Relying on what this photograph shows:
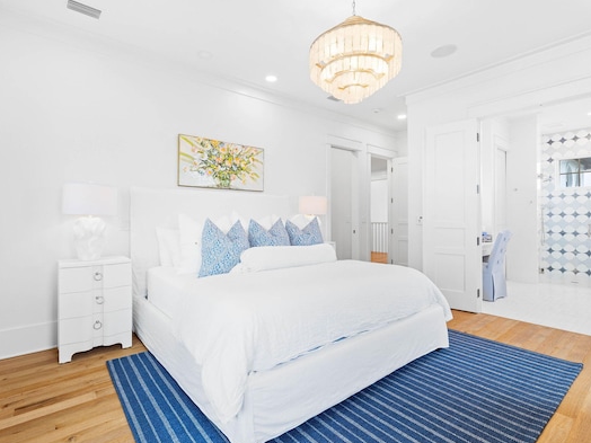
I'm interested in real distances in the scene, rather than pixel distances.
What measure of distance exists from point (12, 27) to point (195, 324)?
2856 millimetres

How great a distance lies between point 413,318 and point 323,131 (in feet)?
10.7

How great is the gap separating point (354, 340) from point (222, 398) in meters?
0.88

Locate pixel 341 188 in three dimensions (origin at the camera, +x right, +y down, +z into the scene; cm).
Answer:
(84, -62, 607)

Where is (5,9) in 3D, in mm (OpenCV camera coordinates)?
(-2314, -1687, 2433)

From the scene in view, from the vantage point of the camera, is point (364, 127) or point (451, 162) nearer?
point (451, 162)

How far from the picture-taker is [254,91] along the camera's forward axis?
4.02m

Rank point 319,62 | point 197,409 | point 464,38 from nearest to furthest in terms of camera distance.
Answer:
point 197,409 → point 319,62 → point 464,38

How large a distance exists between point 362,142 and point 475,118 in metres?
1.93

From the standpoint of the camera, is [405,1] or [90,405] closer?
[90,405]

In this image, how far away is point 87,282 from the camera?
2.46 m

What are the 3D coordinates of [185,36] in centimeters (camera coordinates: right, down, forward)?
(-102, -171, 290)

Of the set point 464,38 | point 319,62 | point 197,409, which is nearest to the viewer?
point 197,409

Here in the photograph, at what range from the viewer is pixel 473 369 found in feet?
7.91

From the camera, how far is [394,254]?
6.35m

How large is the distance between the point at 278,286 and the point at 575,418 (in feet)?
5.93

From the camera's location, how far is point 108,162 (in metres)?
2.94

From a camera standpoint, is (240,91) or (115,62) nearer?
(115,62)

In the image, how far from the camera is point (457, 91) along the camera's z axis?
4016mm

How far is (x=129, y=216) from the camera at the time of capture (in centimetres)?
305

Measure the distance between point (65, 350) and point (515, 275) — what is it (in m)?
6.51

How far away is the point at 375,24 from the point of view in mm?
2008

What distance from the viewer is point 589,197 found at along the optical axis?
5576 mm
